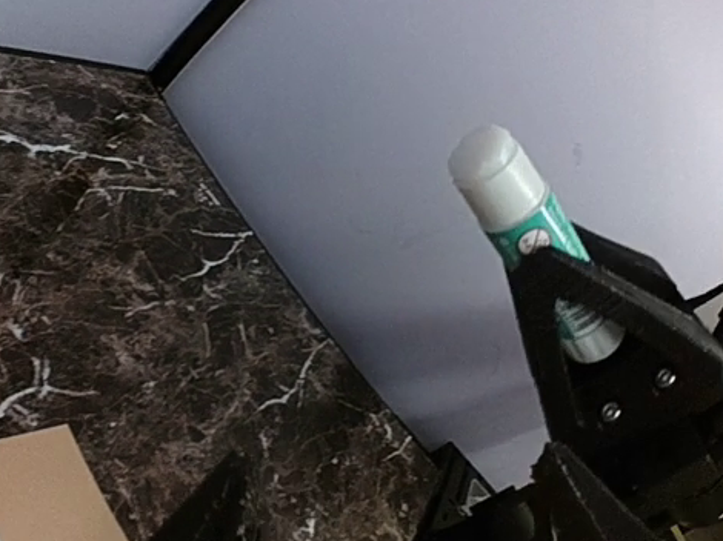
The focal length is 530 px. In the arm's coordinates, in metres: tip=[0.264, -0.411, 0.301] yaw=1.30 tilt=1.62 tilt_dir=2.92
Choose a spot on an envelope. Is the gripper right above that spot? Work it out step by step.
Envelope: at (17, 498)
Where the gripper would land: below the image
Gap right in the image ≈ -0.032 m
Gap up in the image ≈ 0.084 m
Image right, in the arm's axes = (cos(yaw), sin(yaw)) = (cos(1.30), sin(1.30)) = (0.267, 0.964)
Image up, in the arm's axes = (-sin(yaw), cos(yaw)) = (-0.964, 0.267)
Move = gap right * image right + gap up * image up = -0.032 * (0.267, 0.964) + 0.084 * (-0.964, 0.267) = (-0.090, -0.008) m
Target = tip + move = (0.264, -0.411) + (-0.090, -0.008) = (0.174, -0.419) m
Distance to move = sqrt((-0.090)^2 + (-0.008)^2) = 0.090 m
Lined up (within 0.02 m)? 0.090 >= 0.02, so no
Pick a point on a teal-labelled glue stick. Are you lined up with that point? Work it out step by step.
Teal-labelled glue stick: at (516, 208)
Where the gripper would land: below the image
Gap right in the image ≈ -0.001 m
Gap up in the image ≈ 0.062 m
Image right, in the arm's axes = (cos(yaw), sin(yaw)) = (cos(1.30), sin(1.30)) = (0.267, 0.964)
Image up, in the arm's axes = (-sin(yaw), cos(yaw)) = (-0.964, 0.267)
Move = gap right * image right + gap up * image up = -0.001 * (0.267, 0.964) + 0.062 * (-0.964, 0.267) = (-0.060, 0.016) m
Target = tip + move = (0.264, -0.411) + (-0.060, 0.016) = (0.204, -0.395) m
Distance to move = sqrt((-0.060)^2 + 0.016^2) = 0.062 m
Lined up (within 0.02 m)? 0.062 >= 0.02, so no
